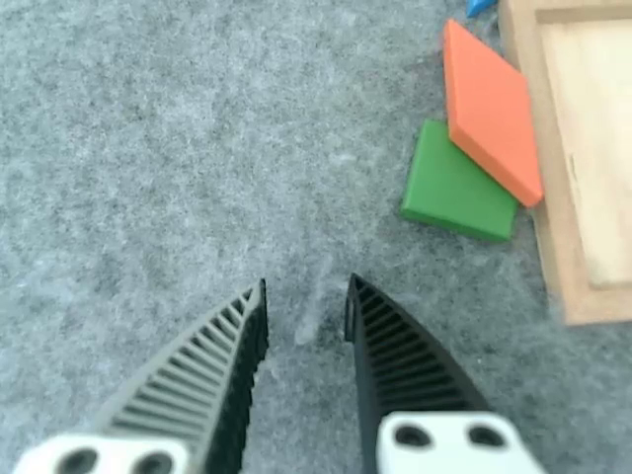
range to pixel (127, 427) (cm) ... 8.0
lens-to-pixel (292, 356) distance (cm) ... 14.5
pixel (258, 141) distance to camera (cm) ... 16.1
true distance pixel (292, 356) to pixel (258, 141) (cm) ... 7.6
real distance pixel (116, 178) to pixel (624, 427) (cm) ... 18.8
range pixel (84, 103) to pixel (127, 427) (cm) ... 12.8
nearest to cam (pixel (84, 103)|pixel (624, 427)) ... pixel (624, 427)
